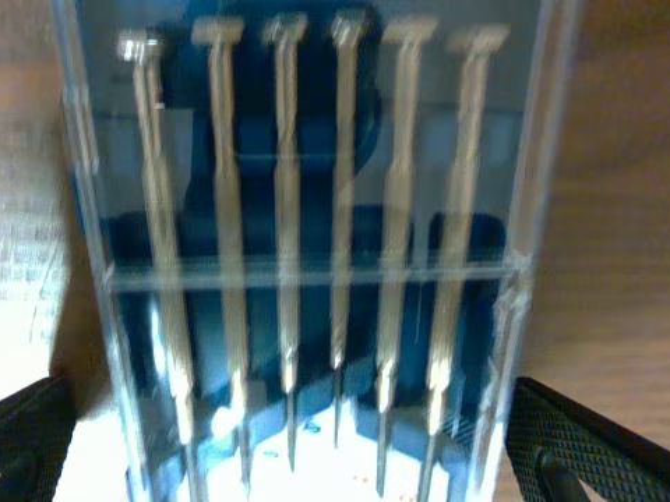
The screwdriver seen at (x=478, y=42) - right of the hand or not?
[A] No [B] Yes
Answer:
B
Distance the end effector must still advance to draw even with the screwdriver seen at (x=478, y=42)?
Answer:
0.5 inches
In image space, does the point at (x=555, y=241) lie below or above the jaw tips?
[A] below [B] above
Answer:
B
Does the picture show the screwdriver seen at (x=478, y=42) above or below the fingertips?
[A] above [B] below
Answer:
A
